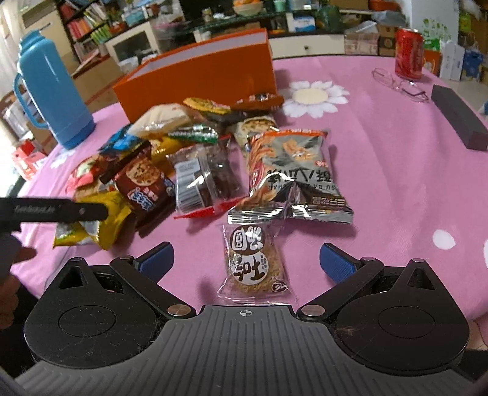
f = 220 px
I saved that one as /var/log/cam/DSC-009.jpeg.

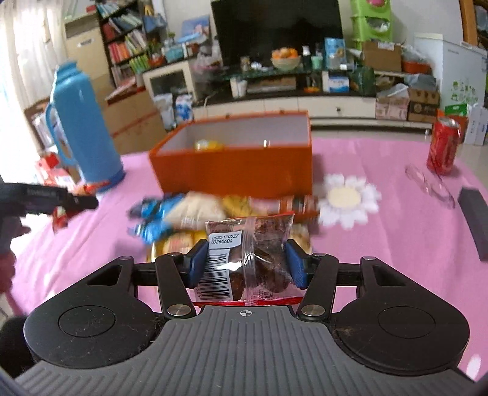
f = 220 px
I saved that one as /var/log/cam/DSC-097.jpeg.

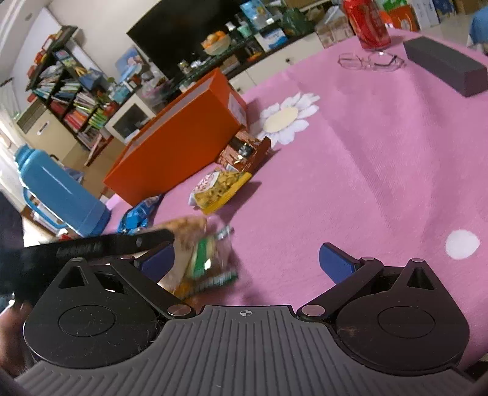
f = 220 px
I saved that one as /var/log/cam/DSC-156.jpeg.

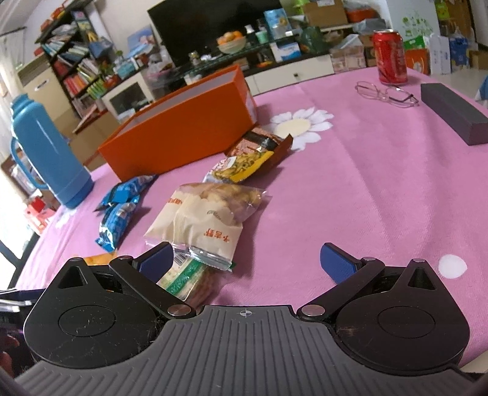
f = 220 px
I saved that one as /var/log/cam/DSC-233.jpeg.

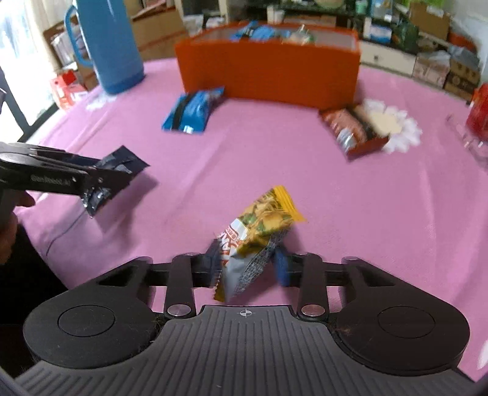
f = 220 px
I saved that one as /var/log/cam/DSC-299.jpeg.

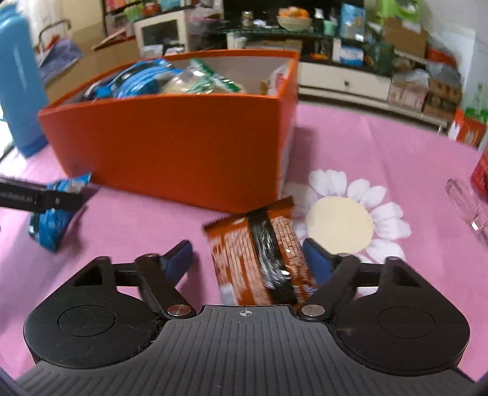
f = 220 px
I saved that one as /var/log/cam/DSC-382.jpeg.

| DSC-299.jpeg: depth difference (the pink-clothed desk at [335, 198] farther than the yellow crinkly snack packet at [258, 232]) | 10.1 cm |
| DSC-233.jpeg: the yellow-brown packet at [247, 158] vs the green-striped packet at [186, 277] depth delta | 9.9 cm |
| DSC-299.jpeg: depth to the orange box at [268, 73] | 29.5 cm |
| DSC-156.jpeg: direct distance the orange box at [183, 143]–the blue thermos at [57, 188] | 45.6 cm |
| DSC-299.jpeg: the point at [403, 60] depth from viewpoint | 104.7 cm |
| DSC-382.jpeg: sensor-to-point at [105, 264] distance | 7.6 cm |
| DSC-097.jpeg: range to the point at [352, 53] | 143.9 cm |
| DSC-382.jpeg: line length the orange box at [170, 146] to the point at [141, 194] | 9.0 cm |
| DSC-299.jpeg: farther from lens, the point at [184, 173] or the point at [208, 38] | the point at [208, 38] |
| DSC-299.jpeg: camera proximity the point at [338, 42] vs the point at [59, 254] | the point at [59, 254] |
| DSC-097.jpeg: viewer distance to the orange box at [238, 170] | 36.0 cm |
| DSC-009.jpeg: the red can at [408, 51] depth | 30.6 cm |
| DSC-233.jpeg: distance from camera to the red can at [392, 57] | 31.2 cm |
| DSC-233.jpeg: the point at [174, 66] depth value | 165.2 cm |
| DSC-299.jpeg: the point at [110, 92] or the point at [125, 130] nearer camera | the point at [125, 130] |
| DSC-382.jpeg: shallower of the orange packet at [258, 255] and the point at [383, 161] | the orange packet at [258, 255] |
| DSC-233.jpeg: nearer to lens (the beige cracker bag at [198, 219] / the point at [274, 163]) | the beige cracker bag at [198, 219] |
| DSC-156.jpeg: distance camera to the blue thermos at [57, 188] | 47.1 cm |
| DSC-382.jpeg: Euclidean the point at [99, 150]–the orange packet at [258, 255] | 16.9 cm |
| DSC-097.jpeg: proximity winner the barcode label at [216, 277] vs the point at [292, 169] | the barcode label at [216, 277] |
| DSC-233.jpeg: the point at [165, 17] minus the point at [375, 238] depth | 120.9 cm |
